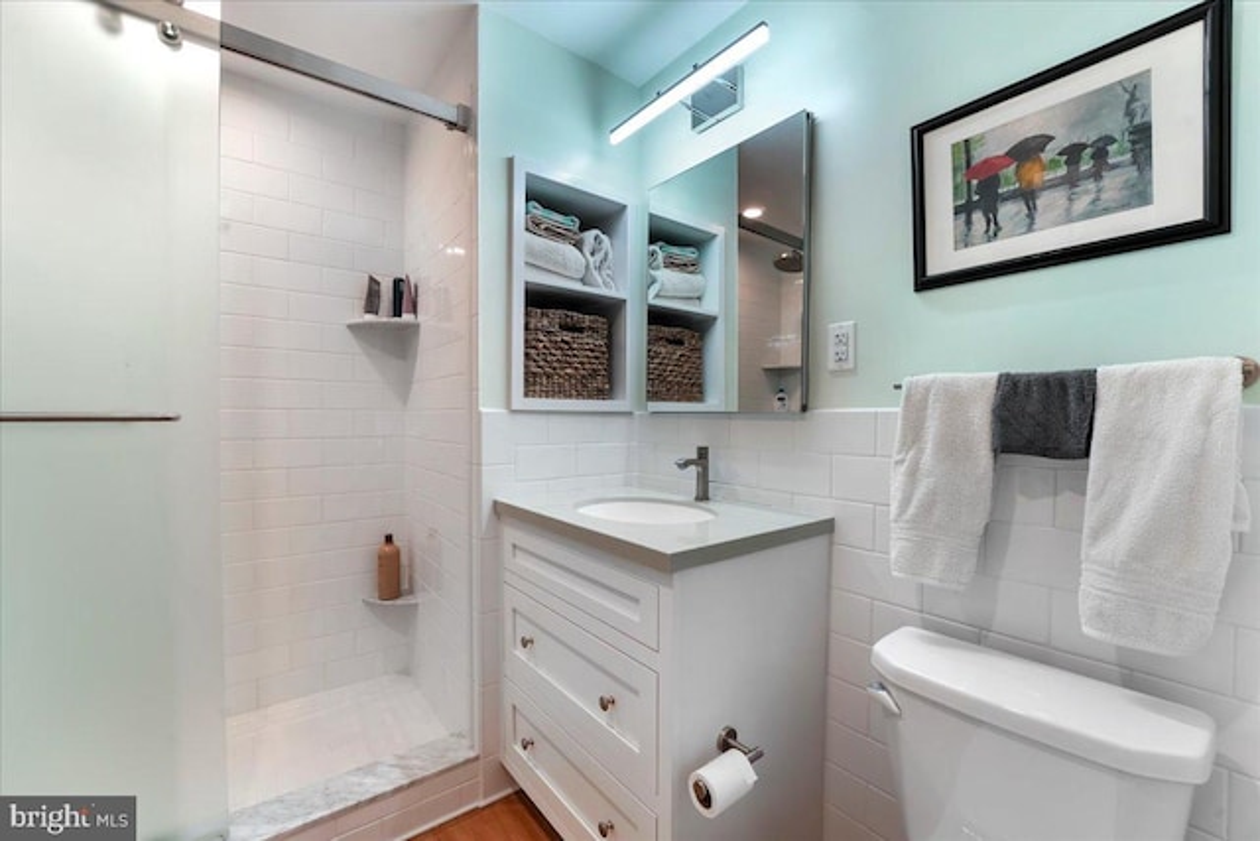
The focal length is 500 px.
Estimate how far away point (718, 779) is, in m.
0.90
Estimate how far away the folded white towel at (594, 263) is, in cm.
174.5
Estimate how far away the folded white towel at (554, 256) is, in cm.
162.8
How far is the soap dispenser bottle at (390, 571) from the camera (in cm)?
208.2
